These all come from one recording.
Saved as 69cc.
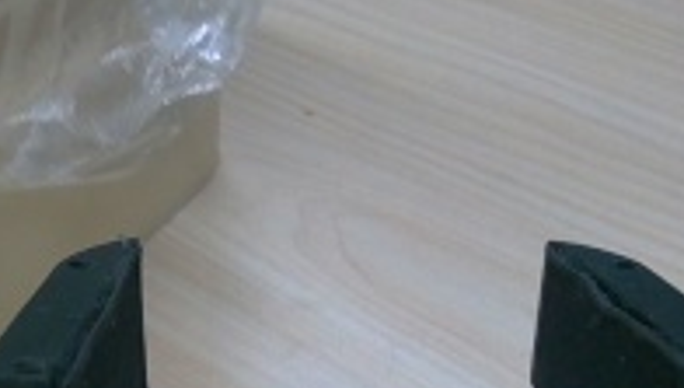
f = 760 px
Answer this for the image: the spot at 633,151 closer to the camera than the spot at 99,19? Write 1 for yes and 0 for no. 0
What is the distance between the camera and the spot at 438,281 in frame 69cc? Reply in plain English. Maybe 240 mm.
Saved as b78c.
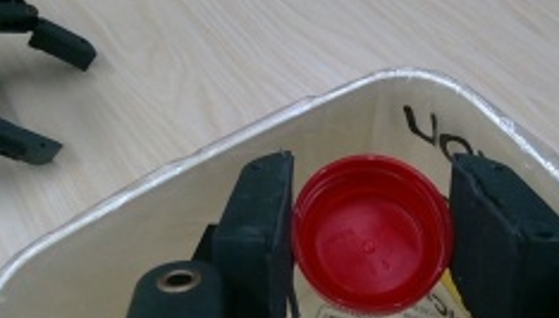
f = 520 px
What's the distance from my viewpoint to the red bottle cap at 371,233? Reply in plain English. Around 96 mm.
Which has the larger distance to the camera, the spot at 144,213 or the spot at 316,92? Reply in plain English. The more distant is the spot at 316,92.
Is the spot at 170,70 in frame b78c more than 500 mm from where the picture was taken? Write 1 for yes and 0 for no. 0
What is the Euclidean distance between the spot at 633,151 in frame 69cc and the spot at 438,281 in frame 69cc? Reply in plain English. About 102 mm apart.
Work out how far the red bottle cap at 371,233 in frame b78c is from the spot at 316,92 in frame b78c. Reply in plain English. Somewhere around 266 mm.
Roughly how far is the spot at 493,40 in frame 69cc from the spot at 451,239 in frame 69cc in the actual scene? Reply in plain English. Looks like 118 mm.
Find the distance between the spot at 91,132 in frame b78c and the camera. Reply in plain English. It's 350 mm away.
